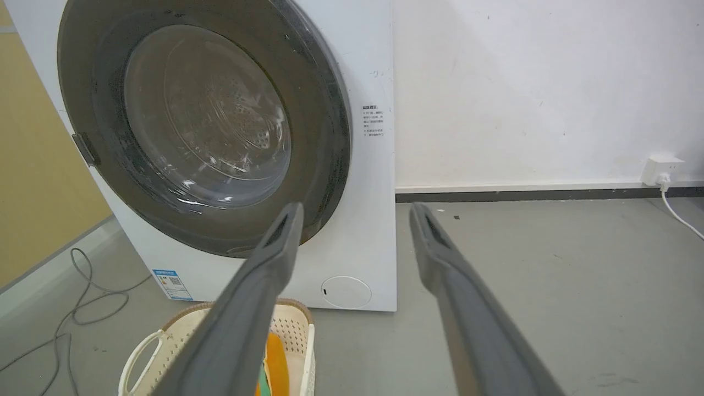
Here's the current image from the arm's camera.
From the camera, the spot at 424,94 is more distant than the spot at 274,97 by 16.9 in.
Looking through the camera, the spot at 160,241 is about 23.7 in away.
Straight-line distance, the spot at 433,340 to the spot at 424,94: 27.8 in.
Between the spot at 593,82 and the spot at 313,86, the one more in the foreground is the spot at 313,86.
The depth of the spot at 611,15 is 27.0 in.
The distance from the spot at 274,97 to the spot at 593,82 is 36.7 in.
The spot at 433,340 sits 23.0 in from the camera.
